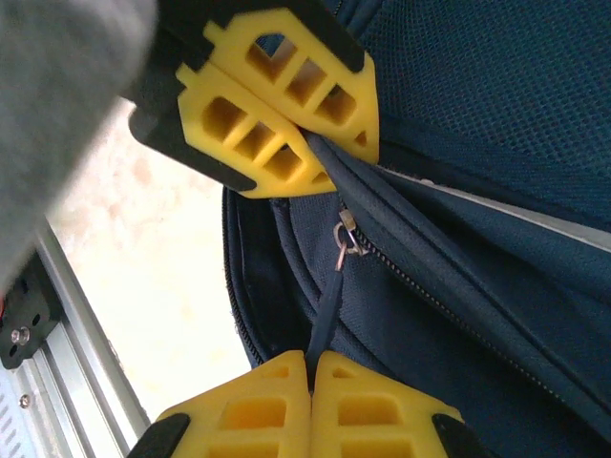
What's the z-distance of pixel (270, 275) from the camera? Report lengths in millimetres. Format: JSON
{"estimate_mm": 152}
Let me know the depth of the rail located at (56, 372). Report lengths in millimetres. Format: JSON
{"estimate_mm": 284}
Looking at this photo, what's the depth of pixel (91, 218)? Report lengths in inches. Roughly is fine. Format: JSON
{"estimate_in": 12}
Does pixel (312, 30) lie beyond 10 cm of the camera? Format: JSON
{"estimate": false}
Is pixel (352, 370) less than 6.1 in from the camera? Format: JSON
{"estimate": true}
